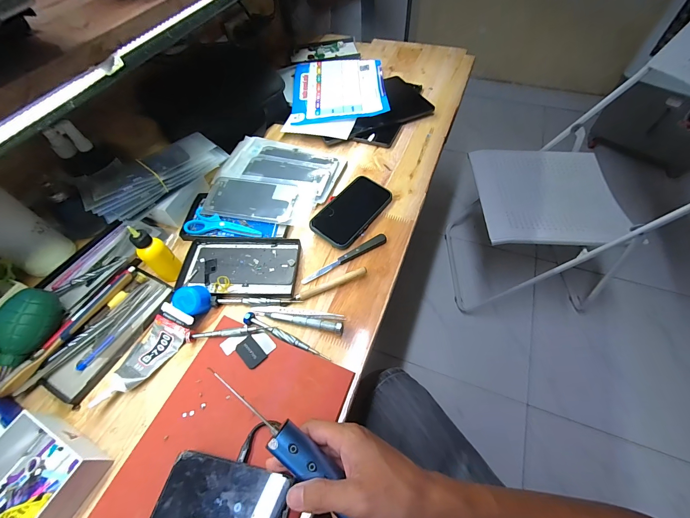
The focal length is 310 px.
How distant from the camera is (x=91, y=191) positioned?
0.447 m

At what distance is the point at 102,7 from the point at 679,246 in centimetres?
182.8

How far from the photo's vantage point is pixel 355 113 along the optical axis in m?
0.643

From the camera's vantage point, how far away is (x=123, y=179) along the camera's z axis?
1.498 ft

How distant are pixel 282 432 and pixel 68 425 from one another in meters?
0.288

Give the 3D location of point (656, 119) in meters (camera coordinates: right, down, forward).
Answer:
(1.264, -0.565, 1.237)

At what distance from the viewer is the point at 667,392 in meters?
0.951

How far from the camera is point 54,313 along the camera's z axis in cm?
40.9

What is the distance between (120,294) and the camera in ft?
1.456

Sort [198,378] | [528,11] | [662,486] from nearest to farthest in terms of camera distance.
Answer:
1. [198,378]
2. [662,486]
3. [528,11]

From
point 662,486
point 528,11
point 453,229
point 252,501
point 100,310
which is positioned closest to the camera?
point 252,501

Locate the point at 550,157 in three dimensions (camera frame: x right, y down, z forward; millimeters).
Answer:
(662, -325, 983)

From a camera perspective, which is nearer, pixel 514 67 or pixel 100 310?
pixel 100 310

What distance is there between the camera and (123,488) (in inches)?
12.55

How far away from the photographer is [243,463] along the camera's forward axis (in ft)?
1.052

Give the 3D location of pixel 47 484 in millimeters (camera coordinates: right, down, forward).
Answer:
(-318, 241, 327)

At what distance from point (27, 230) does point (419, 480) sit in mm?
589

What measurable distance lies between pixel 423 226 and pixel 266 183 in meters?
0.878

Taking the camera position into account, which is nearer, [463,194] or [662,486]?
[662,486]

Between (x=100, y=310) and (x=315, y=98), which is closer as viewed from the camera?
(x=100, y=310)

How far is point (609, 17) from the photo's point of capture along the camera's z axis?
1.262 m

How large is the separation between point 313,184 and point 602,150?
167.0 centimetres

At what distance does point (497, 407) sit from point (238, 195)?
3.204 ft
